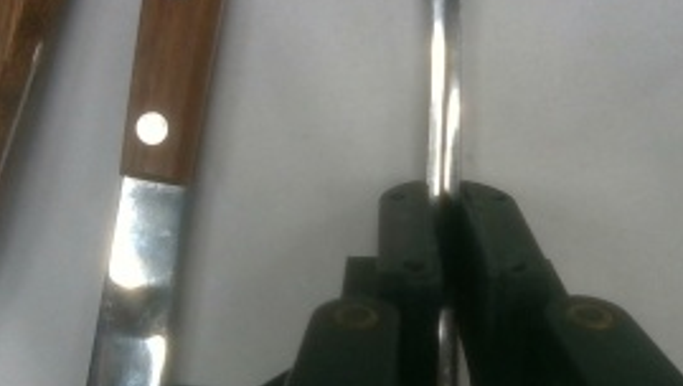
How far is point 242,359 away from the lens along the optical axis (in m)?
0.115

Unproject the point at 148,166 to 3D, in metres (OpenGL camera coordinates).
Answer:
(-0.035, 0.005, -0.105)

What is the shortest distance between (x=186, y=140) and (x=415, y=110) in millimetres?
44

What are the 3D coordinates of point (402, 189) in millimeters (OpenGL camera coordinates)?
(11, 1, -101)

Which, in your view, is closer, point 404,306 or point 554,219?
point 404,306

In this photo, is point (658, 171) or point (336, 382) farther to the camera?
point (658, 171)

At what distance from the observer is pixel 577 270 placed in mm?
107

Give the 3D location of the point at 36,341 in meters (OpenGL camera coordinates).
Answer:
(-0.062, -0.030, -0.119)

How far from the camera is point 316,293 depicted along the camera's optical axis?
112 millimetres

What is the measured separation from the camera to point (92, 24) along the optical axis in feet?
0.371

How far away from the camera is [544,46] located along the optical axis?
105mm

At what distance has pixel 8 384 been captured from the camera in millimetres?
120

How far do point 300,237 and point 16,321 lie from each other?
6.1cm

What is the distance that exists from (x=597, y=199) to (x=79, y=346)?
0.358ft

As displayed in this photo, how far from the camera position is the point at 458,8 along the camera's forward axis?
0.103 m

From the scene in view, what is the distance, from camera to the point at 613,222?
105 mm

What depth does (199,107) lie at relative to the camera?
0.344 feet

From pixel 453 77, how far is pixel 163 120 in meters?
0.055

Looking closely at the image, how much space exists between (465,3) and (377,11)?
17 millimetres

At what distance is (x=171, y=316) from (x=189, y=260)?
0.037ft

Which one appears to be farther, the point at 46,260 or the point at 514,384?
the point at 46,260
